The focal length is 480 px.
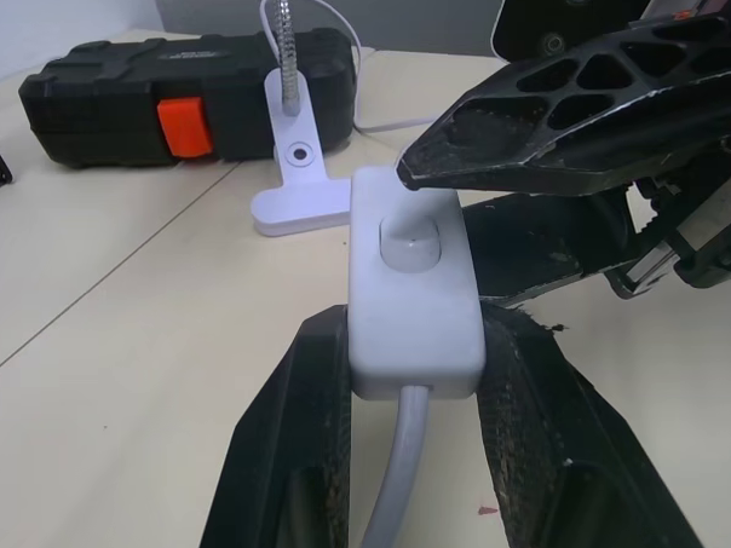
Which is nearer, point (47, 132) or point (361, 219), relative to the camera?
point (361, 219)

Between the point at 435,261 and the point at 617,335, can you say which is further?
the point at 617,335

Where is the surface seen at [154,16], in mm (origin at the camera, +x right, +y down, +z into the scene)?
(-328, -401, 735)

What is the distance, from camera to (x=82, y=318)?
0.806 feet

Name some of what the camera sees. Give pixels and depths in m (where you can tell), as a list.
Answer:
- white switch [413,280]: 0.089 m
- cord [393,497]

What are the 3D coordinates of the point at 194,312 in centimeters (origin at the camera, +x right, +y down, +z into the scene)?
(-8.8, 2.0, 24.5)

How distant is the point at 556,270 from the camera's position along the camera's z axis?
12.2 centimetres

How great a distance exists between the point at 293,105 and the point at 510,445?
0.889 ft

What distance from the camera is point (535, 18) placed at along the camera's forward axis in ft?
0.42

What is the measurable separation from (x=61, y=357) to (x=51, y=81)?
21.3 centimetres

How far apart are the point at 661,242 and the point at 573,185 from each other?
0.06 meters

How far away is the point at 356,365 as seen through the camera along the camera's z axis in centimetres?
8.3

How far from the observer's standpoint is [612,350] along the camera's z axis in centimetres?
20.7

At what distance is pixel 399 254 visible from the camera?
0.09 metres

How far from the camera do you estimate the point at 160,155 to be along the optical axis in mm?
348

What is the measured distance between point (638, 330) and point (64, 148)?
0.39m

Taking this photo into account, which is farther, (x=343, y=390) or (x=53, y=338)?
(x=53, y=338)

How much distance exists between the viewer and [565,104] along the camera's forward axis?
74 mm
